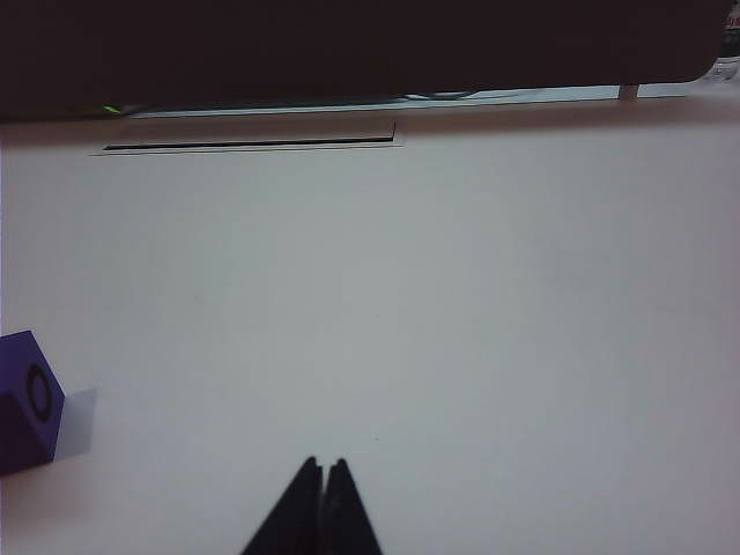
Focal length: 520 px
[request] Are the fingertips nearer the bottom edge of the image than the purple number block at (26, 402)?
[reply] Yes.
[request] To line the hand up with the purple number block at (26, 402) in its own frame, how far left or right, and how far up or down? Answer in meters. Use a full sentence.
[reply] In the gripper's frame, pointing the fingers straight at the purple number block at (26, 402) calls for a shift of 0.163 m left and 0.103 m down.
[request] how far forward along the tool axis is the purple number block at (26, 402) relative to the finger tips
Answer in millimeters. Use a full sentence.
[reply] Along the tool axis, the purple number block at (26, 402) sits beyond the tool tip by 119 mm.
